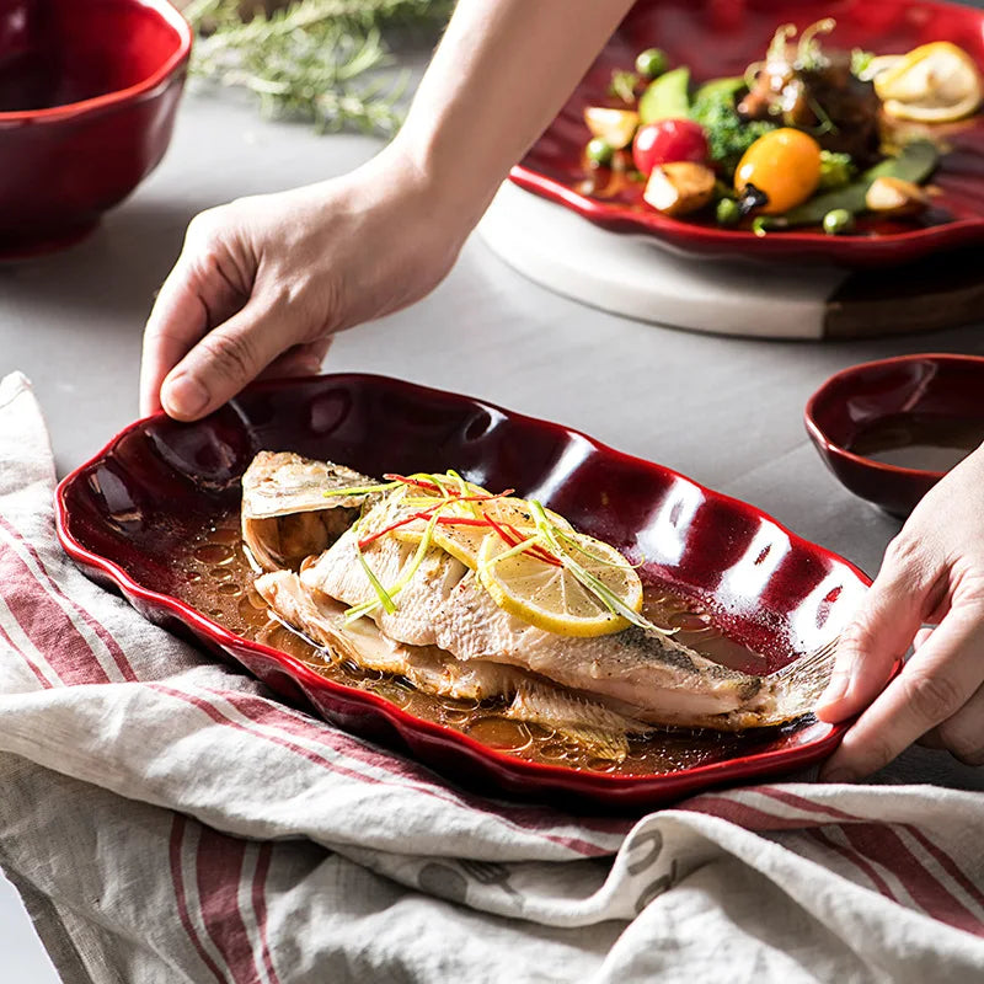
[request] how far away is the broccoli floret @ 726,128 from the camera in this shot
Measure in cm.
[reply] 111.4 centimetres.
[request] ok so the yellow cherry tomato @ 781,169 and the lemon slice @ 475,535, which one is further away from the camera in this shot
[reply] The yellow cherry tomato.
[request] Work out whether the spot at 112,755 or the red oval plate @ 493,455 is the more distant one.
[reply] The red oval plate @ 493,455.
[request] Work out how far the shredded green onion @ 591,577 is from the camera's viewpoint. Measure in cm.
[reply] 76.3 centimetres.
